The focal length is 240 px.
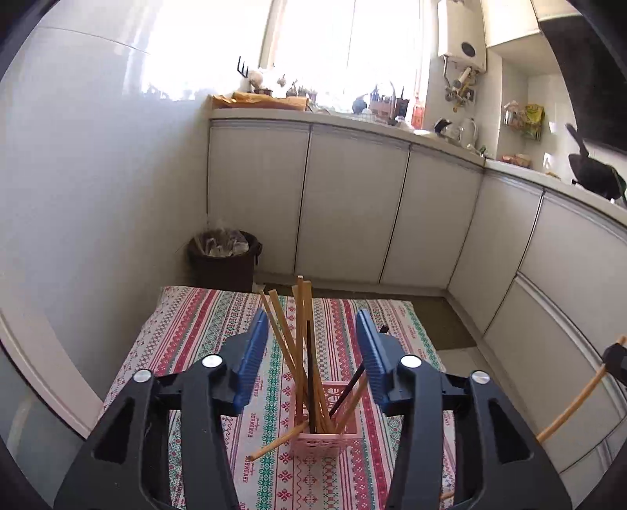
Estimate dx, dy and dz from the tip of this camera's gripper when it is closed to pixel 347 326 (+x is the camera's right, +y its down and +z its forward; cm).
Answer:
(7.3, 11.3, 36.6)

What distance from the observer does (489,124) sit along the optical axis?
3.441ft

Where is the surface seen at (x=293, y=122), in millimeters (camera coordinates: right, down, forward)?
(-77, -504, 808)

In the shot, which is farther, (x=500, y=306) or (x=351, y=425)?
(x=500, y=306)

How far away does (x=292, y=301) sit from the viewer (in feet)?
1.77

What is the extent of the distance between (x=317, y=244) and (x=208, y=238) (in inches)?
17.91

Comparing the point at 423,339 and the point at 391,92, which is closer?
the point at 423,339

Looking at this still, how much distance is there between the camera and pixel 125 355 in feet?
1.41

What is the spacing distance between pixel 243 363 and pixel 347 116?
1475 mm

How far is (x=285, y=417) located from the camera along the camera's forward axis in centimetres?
29.7

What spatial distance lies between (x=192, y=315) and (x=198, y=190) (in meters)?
0.58

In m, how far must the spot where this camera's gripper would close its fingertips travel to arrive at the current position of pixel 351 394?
0.19

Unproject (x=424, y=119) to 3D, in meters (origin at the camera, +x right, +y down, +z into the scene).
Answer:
(0.712, -0.878, 1.252)

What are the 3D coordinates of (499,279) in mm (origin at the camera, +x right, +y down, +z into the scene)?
(758, 91, 772)

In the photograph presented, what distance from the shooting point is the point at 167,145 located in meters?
0.55

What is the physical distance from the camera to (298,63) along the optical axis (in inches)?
47.87

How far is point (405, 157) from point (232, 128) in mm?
698

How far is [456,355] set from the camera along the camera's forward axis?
0.83 meters

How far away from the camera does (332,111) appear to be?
1289 millimetres

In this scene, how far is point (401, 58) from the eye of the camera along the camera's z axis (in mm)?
1168

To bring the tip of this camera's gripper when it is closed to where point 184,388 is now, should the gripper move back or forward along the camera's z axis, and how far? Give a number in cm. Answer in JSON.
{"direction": "back", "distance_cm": 7.1}

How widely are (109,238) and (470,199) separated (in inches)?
52.10

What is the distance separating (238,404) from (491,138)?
5.539ft

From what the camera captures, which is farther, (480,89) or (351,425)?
(480,89)

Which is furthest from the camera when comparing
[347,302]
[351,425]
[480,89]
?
[480,89]

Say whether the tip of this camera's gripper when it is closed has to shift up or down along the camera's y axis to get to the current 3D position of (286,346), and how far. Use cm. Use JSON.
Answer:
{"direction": "down", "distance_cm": 6.1}

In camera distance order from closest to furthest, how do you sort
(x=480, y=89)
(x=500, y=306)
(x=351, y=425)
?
(x=351, y=425)
(x=500, y=306)
(x=480, y=89)
